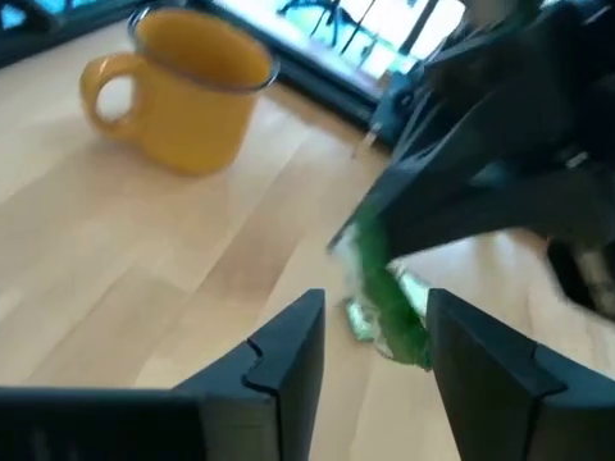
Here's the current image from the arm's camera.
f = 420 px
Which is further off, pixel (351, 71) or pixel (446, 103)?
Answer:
Pixel (351, 71).
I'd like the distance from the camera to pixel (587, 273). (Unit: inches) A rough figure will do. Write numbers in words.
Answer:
Six inches.
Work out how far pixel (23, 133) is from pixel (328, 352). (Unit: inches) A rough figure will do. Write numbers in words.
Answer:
Eleven inches.
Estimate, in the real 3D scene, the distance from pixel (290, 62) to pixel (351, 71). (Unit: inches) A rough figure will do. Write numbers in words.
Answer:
Four inches.
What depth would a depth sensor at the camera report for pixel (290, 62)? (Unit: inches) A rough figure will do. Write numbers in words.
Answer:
Twenty-one inches.
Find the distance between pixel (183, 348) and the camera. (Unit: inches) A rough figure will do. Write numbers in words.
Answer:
Eleven inches.
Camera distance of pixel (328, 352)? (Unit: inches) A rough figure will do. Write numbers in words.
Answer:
Twelve inches.
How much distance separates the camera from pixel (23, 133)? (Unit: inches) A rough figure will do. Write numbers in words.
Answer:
Thirteen inches.
